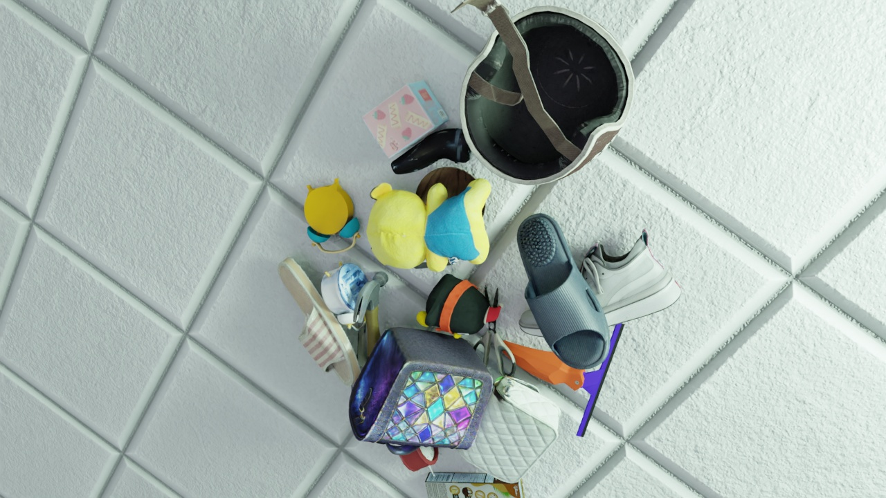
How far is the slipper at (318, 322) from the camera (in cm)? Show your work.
Edge pixels: (278, 267), (355, 381)
Actual size parallel to the image plane ≈ 25.2 cm
Size in pixels = sqrt((355 - 278)^2 + (381 - 267)^2) = 138 px
Focal length ≈ 640 px
Depth = focal length * actual size / size in pixels = 640 * 25.2 / 138 = 116.9 cm
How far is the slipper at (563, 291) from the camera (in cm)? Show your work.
Edge pixels: (521, 222), (596, 368)
Actual size parallel to the image plane ≈ 25.1 cm
Size in pixels = sqrt((596 - 521)^2 + (368 - 222)^2) = 164 px
Depth = focal length * actual size / size in pixels = 640 * 25.1 / 164 = 98.0 cm
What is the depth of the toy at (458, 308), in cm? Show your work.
Edge pixels: (427, 297), (496, 321)
Actual size parallel to the image plane ≈ 12.3 cm
Size in pixels = sqrt((496 - 427)^2 + (321 - 297)^2) = 73 px
Depth = focal length * actual size / size in pixels = 640 * 12.3 / 73 = 107.8 cm
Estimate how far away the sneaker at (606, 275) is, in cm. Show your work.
Edge pixels: (519, 322), (672, 275)
Actual size parallel to the image plane ≈ 25.9 cm
Size in pixels = sqrt((672 - 519)^2 + (322 - 275)^2) = 160 px
Depth = focal length * actual size / size in pixels = 640 * 25.9 / 160 = 103.6 cm
